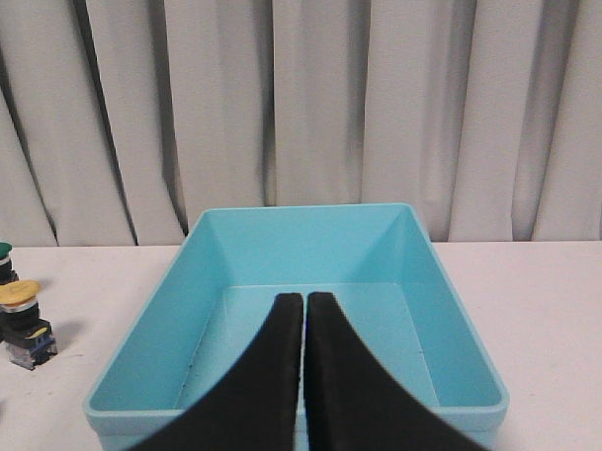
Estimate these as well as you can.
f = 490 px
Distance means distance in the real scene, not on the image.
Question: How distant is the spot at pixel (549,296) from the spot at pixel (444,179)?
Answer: The vector from the spot at pixel (444,179) to the spot at pixel (549,296) has a length of 194 mm.

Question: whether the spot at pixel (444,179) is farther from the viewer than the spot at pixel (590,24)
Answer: Yes

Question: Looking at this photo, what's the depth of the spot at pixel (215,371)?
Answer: The spot at pixel (215,371) has a depth from the camera of 446 mm.

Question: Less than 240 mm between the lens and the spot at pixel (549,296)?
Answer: No

